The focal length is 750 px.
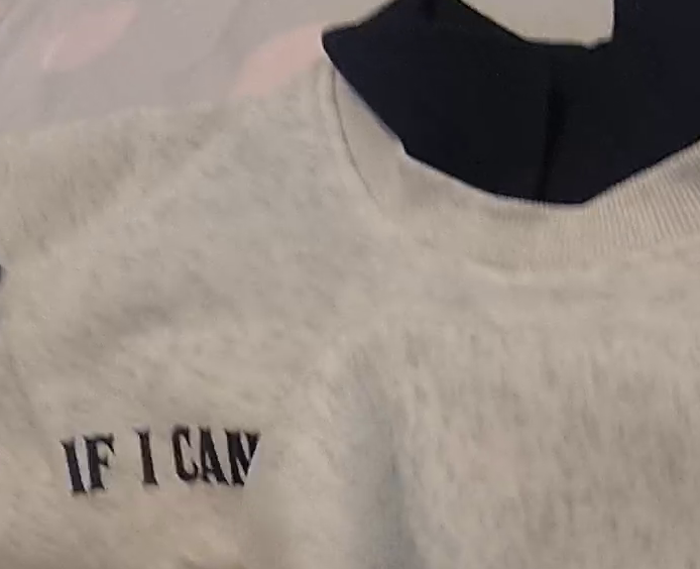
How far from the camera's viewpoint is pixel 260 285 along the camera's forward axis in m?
0.222

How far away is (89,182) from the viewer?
0.282 m

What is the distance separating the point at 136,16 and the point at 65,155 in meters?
0.195

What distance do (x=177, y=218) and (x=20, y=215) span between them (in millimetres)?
77

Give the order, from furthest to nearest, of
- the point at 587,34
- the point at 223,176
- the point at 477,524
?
the point at 587,34, the point at 223,176, the point at 477,524

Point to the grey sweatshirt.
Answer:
[490,369]

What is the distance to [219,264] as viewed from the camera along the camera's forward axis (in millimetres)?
236

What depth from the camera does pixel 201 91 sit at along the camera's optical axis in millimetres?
374

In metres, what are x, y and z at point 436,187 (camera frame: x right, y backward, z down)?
(0.026, -0.230, -0.030)

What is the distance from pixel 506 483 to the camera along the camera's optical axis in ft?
0.496

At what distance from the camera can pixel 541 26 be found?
32.8 centimetres

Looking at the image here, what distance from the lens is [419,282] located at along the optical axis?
0.670ft

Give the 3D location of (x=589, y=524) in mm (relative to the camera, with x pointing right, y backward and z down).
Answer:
(50, -146, 48)

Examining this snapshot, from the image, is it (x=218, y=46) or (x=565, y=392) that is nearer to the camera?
(x=565, y=392)

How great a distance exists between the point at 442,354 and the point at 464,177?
8.7cm

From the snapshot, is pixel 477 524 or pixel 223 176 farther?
pixel 223 176

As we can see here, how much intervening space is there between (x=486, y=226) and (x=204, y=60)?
0.234 m

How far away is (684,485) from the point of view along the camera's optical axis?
0.470 feet
